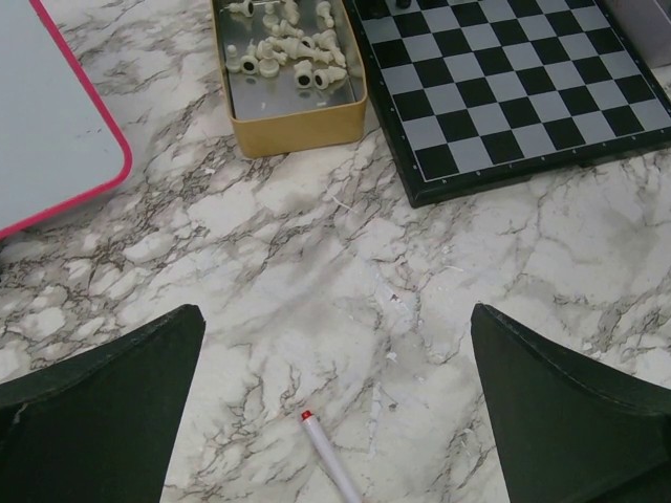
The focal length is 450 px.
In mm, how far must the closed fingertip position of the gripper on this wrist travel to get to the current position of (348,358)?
205

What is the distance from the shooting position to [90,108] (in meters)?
0.34

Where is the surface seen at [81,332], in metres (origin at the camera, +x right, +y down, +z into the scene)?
(-0.192, 0.062, 0.350)

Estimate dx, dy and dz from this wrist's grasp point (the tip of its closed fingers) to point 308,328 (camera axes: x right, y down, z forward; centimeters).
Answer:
(-2.0, 3.9, 20.4)

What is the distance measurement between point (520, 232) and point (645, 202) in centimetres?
12.7

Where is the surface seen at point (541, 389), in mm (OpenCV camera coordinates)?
(43, 29, 91)

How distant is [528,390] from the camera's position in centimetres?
9.8

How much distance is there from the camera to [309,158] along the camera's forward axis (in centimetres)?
41.1

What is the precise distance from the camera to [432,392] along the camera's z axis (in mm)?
336

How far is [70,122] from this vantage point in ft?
1.10

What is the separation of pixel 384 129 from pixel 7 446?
1.266ft

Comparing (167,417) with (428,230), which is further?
(428,230)

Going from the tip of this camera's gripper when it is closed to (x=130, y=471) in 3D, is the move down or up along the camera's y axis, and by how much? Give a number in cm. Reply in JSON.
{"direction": "down", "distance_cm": 2.8}

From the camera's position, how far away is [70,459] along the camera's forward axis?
82 mm

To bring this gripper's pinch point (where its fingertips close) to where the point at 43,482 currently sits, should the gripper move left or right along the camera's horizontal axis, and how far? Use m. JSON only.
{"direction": "left", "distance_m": 0.047}

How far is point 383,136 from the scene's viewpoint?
422 millimetres

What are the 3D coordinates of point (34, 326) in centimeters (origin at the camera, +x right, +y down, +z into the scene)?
(-22.8, 5.7, 35.2)

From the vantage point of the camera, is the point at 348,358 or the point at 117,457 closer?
the point at 117,457

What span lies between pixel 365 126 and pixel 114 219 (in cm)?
23.4

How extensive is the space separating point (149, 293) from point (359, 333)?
168 mm

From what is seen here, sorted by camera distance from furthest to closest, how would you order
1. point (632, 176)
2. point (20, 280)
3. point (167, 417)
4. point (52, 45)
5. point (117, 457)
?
point (632, 176) → point (20, 280) → point (52, 45) → point (167, 417) → point (117, 457)

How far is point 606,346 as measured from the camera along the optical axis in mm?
350

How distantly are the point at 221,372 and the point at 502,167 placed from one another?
0.945 feet

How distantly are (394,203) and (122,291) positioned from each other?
9.18 inches

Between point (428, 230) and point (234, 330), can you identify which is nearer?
point (234, 330)

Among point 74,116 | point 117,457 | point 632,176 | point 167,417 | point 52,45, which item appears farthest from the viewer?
point 632,176

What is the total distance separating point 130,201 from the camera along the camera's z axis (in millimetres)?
393
